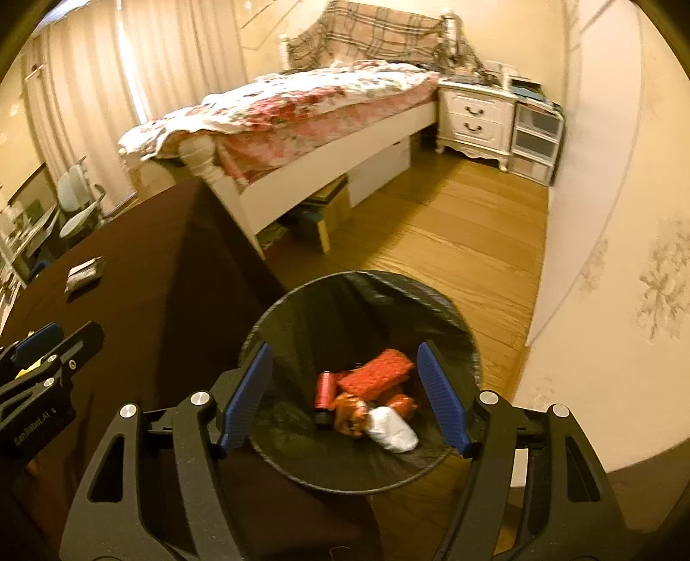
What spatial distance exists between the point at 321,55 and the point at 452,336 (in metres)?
2.667

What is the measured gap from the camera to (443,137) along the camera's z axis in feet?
5.046

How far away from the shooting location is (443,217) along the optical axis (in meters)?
1.153

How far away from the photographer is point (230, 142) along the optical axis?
0.573 metres

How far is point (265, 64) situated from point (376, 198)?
2616 millimetres

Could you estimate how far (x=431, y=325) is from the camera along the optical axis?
291 mm

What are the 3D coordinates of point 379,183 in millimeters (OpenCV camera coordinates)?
(178, -507, 1331)

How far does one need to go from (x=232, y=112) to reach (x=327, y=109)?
33.7cm

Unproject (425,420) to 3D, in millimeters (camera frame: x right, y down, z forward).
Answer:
(89, 158, 258)

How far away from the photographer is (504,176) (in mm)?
1391

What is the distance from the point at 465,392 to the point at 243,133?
738 millimetres

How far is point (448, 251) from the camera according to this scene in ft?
3.282

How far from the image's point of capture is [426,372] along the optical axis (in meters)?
0.100

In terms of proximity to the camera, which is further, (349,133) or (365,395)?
(349,133)

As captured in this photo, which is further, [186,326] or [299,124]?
[299,124]

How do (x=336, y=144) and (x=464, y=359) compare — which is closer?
(x=464, y=359)

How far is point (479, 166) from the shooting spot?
1494mm

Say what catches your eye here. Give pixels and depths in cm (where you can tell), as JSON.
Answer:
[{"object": "black-lined trash bin", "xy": [367, 298], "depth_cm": 33.9}, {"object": "white wad", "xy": [393, 434], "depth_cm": 25.2}, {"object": "red foam net", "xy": [375, 373]}, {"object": "red can", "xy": [324, 387], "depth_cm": 30.8}]
